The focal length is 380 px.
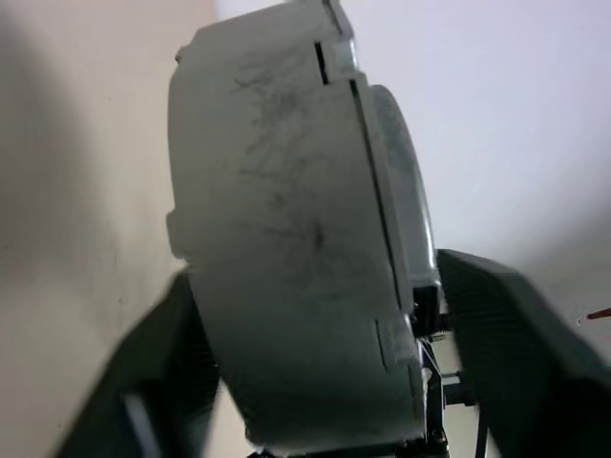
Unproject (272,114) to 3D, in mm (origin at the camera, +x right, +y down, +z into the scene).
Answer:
(-6, -20, 64)

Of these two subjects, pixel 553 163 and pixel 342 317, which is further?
pixel 553 163

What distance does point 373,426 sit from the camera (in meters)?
0.071

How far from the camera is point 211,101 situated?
67 mm

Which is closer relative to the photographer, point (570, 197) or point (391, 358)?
point (391, 358)

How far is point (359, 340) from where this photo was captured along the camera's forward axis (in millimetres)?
63

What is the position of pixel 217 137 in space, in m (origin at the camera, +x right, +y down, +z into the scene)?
(-0.015, -0.016, 0.065)

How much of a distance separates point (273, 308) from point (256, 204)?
1.8cm

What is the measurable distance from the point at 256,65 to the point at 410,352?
5.7 cm

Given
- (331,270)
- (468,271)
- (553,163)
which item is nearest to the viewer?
(331,270)

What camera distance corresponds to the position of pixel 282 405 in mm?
71

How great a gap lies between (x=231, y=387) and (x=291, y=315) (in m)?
0.022

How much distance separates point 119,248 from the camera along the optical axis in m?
0.210

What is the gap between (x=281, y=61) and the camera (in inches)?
2.64

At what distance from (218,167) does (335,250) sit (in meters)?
0.024

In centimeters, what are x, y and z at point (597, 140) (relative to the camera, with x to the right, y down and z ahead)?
(63.6, -19.7, 81.0)

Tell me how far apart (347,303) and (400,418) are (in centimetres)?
2.7

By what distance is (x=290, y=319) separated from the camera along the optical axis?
2.49 inches

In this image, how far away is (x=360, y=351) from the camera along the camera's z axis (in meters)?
0.064

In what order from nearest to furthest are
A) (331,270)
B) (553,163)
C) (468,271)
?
(331,270)
(468,271)
(553,163)

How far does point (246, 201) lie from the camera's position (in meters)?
0.062

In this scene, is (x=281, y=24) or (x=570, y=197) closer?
(x=281, y=24)

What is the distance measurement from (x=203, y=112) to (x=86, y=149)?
15.5cm
